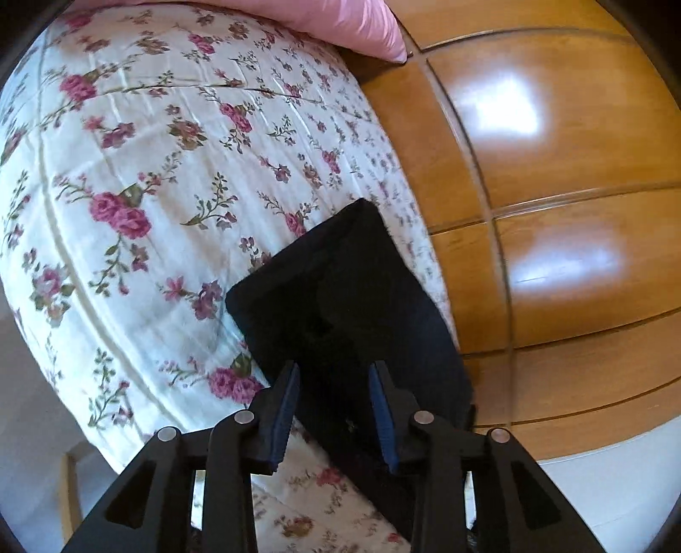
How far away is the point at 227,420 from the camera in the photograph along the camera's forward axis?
0.230 ft

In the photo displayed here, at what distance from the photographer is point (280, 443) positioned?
0.235ft

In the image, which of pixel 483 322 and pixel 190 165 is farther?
pixel 483 322

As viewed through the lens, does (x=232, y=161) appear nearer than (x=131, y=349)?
No

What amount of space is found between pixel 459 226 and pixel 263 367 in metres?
0.540

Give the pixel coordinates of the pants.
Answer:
[340, 297]

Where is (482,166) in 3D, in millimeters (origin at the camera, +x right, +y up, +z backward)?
(306, 266, -434)

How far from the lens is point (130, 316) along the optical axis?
79 mm

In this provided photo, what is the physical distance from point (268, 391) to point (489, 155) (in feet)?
1.879

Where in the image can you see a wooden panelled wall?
(553, 169)

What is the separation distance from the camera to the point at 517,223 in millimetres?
457

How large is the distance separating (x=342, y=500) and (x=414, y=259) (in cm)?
33.8

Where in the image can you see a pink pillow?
(340, 21)

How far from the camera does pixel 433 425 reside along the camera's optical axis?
69 mm

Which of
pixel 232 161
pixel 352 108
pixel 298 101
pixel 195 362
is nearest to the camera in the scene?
pixel 195 362

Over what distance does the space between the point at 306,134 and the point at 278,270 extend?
15.6cm

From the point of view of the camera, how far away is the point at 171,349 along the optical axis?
0.300 feet

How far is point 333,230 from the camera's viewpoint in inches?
8.10

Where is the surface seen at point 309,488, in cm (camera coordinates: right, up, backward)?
(-1.6, -12.3, -13.2)

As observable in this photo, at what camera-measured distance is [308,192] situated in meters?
0.201
